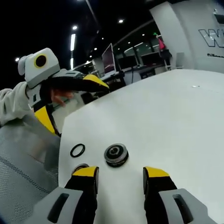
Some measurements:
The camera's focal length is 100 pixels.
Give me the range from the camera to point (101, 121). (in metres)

0.327 m

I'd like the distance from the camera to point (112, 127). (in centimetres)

26.8 cm

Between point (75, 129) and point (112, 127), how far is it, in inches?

6.5 in

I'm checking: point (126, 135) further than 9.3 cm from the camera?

yes

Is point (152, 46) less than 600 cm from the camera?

yes

